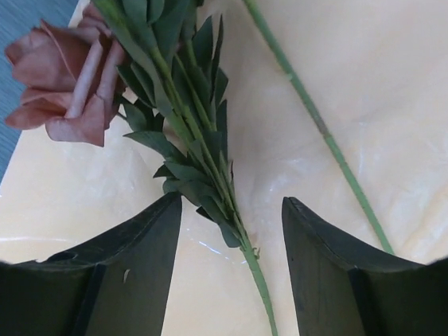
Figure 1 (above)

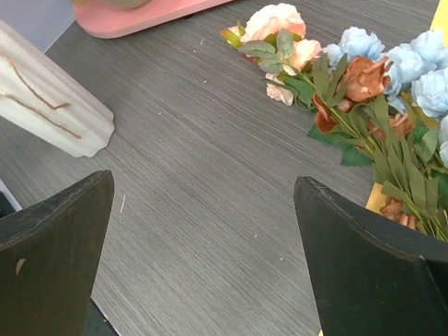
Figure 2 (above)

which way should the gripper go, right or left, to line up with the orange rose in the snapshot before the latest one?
left
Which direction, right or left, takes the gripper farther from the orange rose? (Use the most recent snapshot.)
left
